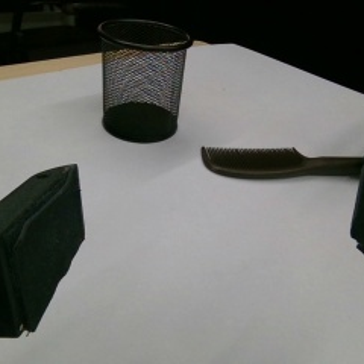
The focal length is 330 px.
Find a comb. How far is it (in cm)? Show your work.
Location: (255, 161)
Edges: (203, 163), (361, 163)
Apparent span = 361 - 203 = 158 px
True span ≈ 16.9 cm
Distance from the camera = focal length * true span / apparent span = 330 * 16.9 / 158 = 35.3 cm
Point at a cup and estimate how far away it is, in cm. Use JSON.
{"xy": [144, 79], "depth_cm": 30.2}
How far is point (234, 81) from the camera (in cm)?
53.0
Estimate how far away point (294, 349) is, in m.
0.193
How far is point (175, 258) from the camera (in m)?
0.232
